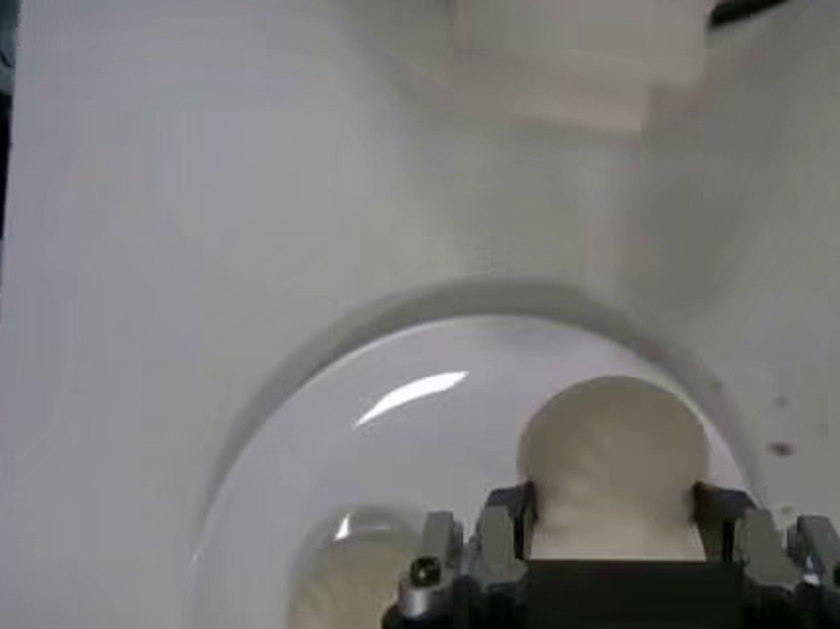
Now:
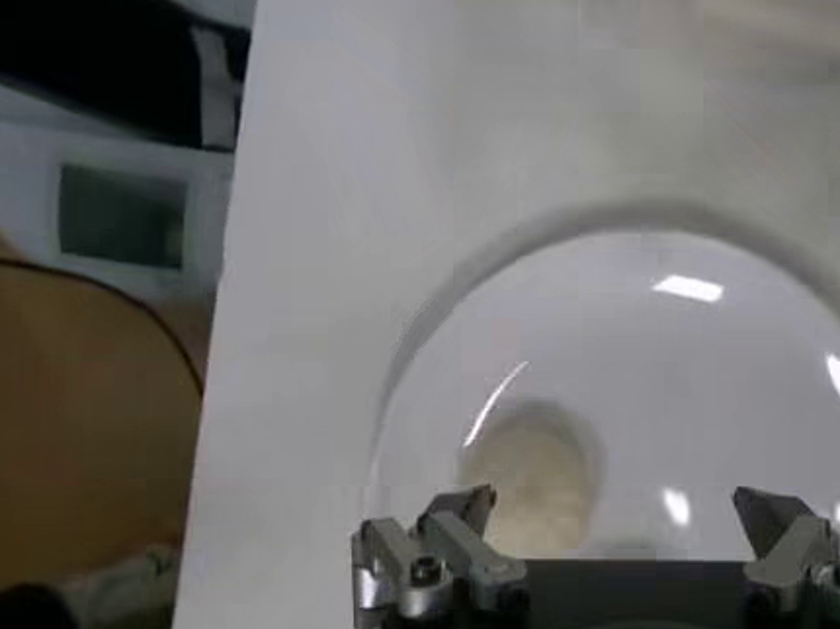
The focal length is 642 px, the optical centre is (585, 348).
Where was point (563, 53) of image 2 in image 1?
[377, 141]
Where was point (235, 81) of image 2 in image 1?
hidden
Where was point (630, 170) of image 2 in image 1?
[457, 253]
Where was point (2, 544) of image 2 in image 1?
out of view
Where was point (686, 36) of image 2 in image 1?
[502, 114]
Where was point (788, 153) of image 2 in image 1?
[615, 221]
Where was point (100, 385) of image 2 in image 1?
out of view
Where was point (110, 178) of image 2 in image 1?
out of view
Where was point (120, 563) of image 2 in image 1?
out of view
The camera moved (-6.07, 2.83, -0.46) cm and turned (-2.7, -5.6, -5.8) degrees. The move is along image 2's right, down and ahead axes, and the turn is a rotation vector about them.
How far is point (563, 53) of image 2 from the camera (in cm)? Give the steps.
Same point in image 1: (377, 141)
Lens distortion: small
With the camera's turn undone = (377, 141) rotated by (2.7, 5.6, 5.8) degrees = (464, 96)
Disparity in x = 464 - 563 = -99 px
Pixels from centre = 464 - 585 = -121 px
Depth = (focal length * move right - pixels from centre * move ahead) / disparity = (642 * (-6.07) - (-121) * (-0.46)) / (-99) = (-3896.94 - 55.66) / (-99) = -3952.6 / (-99) = 39.9 cm
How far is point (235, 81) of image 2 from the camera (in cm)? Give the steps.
Same point in image 1: hidden, so can't triangulate
Estimated depth ~ 85.5 cm
